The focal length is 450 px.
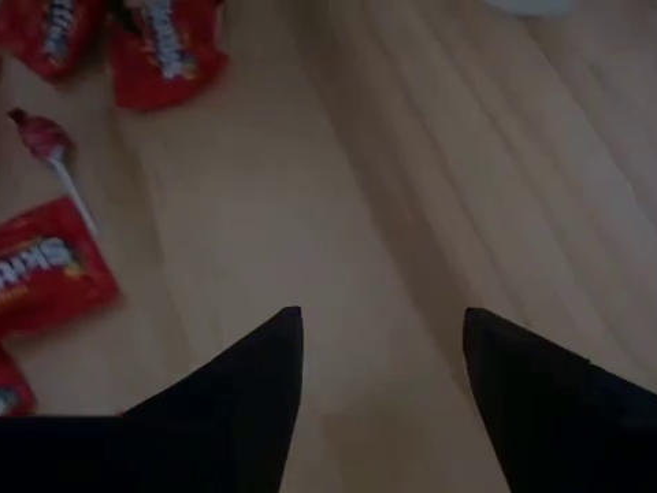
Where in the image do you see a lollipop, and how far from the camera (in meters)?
(48, 143), 0.247 meters

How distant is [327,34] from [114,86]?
0.428 ft

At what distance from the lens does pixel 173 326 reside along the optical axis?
0.747 ft

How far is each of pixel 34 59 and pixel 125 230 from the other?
0.416 feet

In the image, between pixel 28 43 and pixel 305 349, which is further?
pixel 28 43

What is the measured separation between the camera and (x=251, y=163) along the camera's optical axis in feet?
0.83

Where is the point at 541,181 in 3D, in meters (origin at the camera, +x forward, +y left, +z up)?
(0.246, -0.120, 0.037)

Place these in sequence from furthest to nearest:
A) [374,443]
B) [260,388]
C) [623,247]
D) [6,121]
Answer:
1. [6,121]
2. [623,247]
3. [374,443]
4. [260,388]

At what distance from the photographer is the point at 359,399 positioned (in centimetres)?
21.5

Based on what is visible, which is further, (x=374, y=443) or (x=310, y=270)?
(x=310, y=270)

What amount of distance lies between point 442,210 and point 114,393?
19.2 centimetres

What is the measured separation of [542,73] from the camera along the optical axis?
26.7 centimetres

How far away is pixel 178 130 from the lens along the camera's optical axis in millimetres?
260

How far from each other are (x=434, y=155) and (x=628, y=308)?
0.13 metres

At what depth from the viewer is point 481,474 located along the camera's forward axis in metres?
0.20

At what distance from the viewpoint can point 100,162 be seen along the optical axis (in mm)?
255

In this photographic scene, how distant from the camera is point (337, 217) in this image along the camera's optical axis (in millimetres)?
243

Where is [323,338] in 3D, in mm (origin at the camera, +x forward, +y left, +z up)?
(224, 2, -46)
